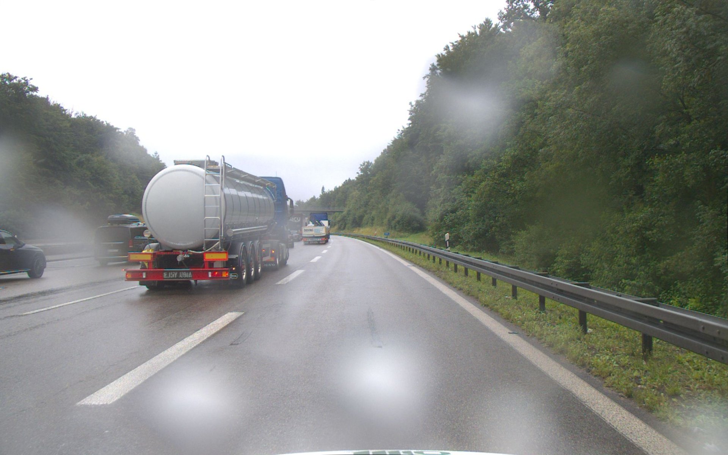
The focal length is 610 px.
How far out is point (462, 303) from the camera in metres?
12.4

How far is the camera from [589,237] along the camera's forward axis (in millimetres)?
22065

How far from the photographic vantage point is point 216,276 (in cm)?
1427

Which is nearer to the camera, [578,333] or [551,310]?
[578,333]

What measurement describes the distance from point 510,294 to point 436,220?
42.0 m

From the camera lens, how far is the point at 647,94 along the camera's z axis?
19383mm

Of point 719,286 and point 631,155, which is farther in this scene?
point 631,155

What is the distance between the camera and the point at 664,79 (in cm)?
1635

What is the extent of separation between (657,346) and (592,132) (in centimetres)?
1220

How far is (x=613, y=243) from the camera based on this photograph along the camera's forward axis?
20125 mm

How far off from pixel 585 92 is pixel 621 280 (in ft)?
18.1

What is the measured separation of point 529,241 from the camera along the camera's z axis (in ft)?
98.0

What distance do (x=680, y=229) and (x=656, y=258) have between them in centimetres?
103

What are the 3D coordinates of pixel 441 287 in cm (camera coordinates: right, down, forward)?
(189, 158, 1608)

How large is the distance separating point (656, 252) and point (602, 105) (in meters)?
4.59

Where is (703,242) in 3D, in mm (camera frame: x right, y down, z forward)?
(7875, 420, 14445)

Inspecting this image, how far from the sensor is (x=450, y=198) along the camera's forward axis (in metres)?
49.5

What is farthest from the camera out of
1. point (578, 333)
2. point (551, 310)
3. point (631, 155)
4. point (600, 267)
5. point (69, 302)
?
point (600, 267)

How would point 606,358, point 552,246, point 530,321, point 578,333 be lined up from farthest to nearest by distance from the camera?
1. point 552,246
2. point 530,321
3. point 578,333
4. point 606,358

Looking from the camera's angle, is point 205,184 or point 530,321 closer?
point 530,321

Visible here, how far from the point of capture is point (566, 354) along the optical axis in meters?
7.42

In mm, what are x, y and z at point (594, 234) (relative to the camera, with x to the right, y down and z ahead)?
(7641, 344, 20808)

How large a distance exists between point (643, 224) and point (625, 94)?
13.7 feet
